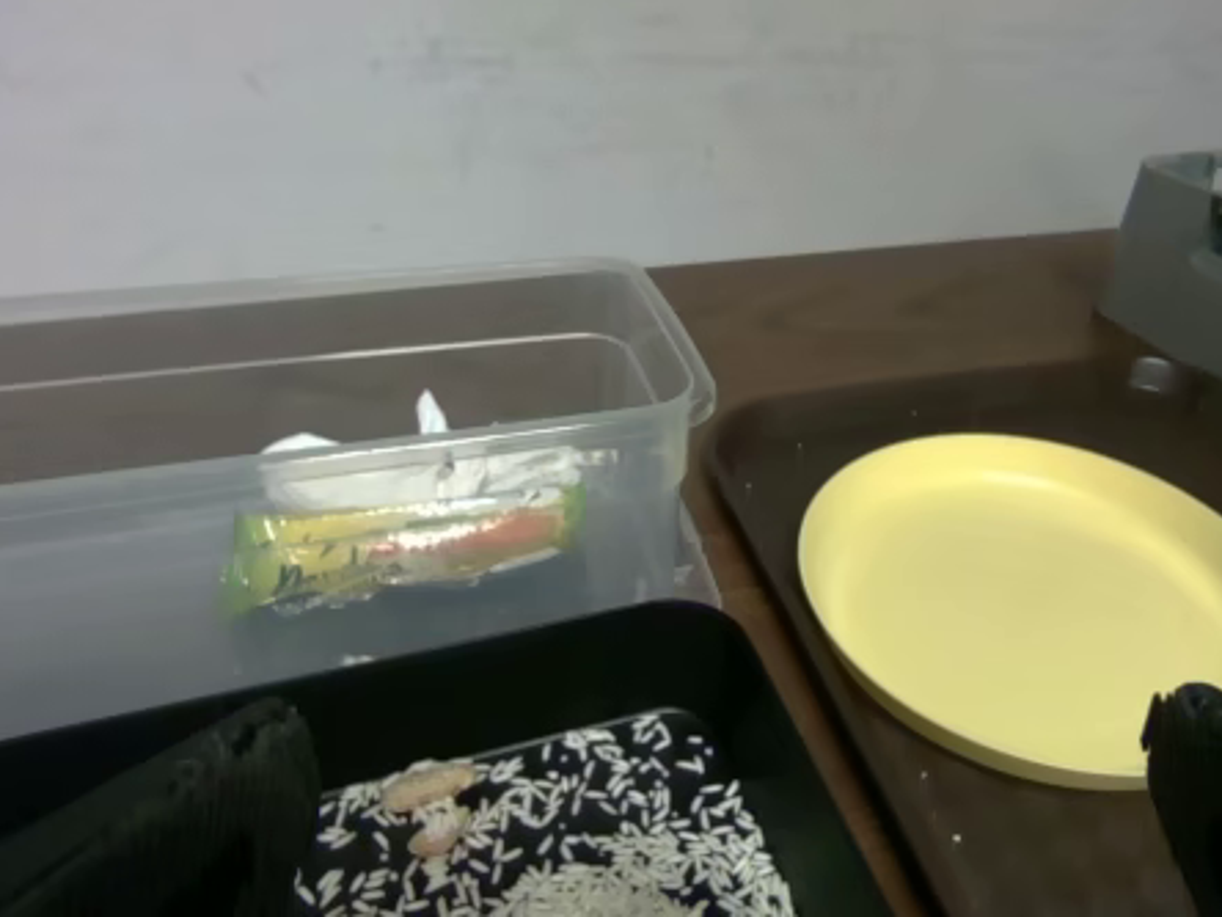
What length does the crinkly green-and-orange wrapper have? A rough figure will do.
The longest side of the crinkly green-and-orange wrapper is approximately 97 millimetres.

Give the depth of the crinkly green-and-orange wrapper relative to the camera. A rough figure will do.
The crinkly green-and-orange wrapper sits 259 millimetres from the camera.

